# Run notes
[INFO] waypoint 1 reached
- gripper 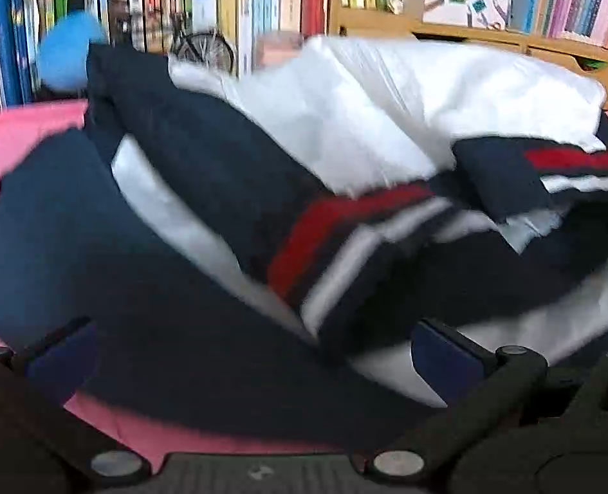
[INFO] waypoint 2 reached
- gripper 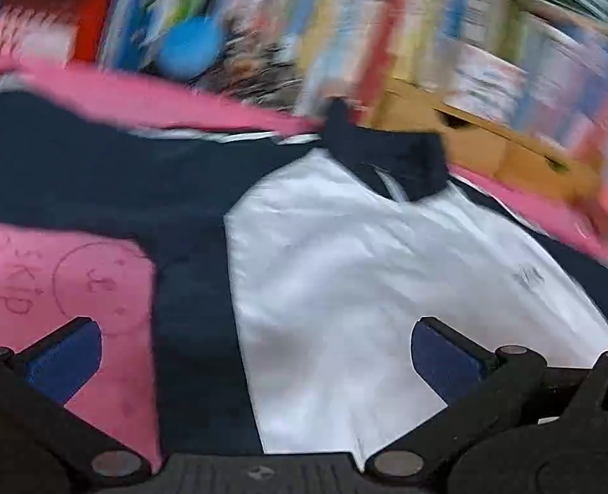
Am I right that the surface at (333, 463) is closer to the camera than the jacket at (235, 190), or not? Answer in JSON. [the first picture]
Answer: {"result": true}
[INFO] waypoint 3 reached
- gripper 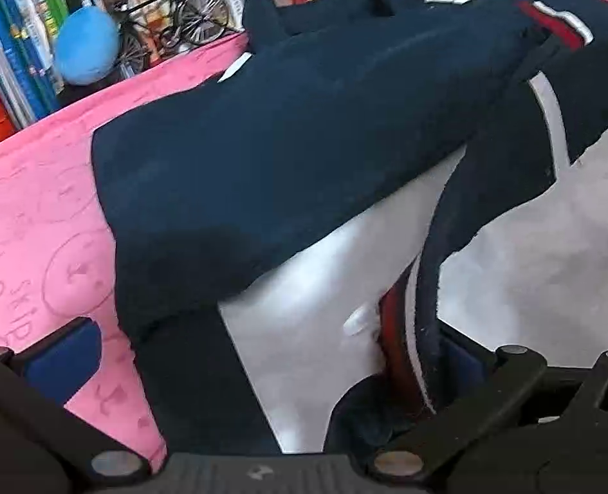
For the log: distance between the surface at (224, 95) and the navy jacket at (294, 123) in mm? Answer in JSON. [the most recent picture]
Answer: {"result_mm": 70}
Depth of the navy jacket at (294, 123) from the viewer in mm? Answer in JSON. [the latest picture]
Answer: {"result_mm": 288}
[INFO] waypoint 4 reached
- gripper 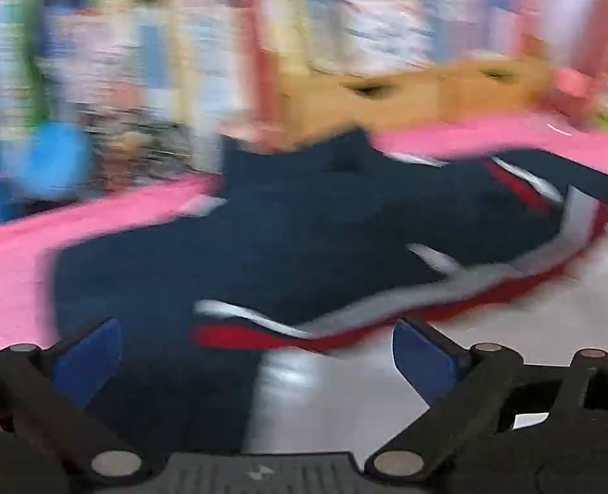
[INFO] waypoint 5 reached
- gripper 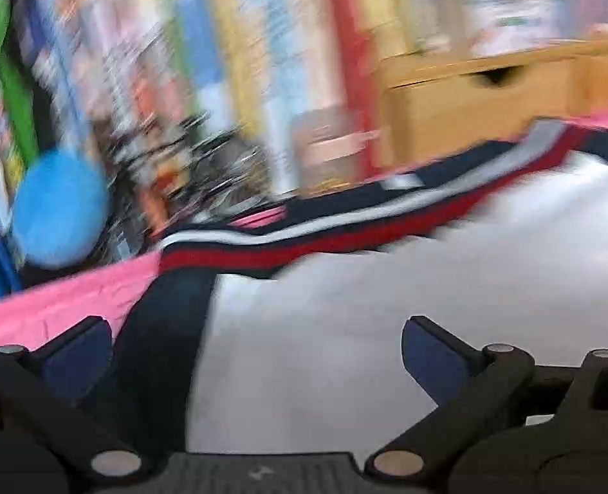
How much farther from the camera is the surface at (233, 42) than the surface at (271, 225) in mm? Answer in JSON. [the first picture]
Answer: {"result_mm": 286}
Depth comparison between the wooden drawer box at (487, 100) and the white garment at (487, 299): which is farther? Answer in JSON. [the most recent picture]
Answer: {"result": "wooden drawer box"}
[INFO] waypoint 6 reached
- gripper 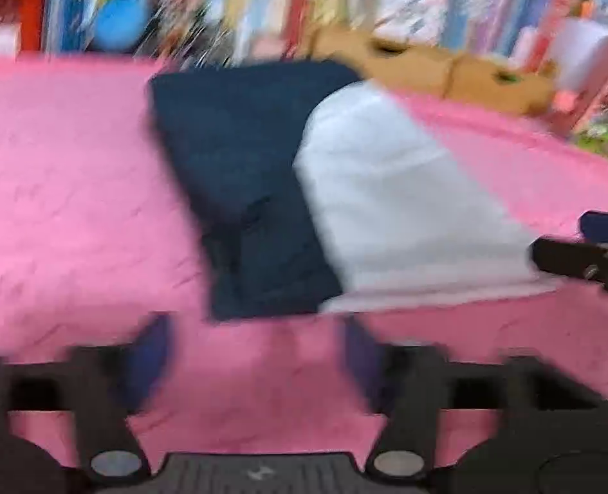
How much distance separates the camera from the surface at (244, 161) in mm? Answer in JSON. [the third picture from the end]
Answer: {"result_mm": 412}
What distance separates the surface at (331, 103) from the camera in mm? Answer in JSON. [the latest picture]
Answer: {"result_mm": 368}
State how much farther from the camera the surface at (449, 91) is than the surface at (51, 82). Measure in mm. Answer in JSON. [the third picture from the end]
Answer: {"result_mm": 200}
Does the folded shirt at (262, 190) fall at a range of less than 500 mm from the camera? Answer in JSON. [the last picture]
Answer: {"result": true}
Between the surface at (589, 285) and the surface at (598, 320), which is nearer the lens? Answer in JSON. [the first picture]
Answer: {"result": "surface at (598, 320)"}
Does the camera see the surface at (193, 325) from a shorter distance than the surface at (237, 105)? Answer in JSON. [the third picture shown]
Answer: {"result": true}
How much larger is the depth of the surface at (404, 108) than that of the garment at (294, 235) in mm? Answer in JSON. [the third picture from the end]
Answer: {"result_mm": 266}
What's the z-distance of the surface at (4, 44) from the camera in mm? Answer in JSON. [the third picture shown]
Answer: {"result_mm": 366}
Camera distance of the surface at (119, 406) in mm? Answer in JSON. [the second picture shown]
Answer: {"result_mm": 201}
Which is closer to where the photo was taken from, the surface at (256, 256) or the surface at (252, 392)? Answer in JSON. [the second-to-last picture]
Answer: {"result": "surface at (252, 392)"}
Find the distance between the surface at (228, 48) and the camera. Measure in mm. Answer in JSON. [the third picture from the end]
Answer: {"result_mm": 503}
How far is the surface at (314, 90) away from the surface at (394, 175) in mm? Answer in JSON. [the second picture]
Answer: {"result_mm": 173}
